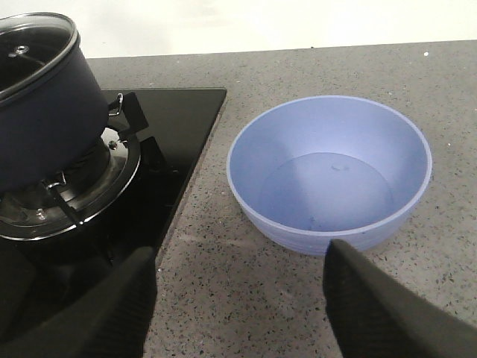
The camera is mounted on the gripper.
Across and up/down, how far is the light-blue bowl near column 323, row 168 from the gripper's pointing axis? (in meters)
right by 0.080 metres and down by 0.047 metres
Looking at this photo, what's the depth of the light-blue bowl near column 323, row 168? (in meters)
about 0.343 metres
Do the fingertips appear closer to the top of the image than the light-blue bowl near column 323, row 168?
no
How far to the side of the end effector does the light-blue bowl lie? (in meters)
right by 0.080 metres
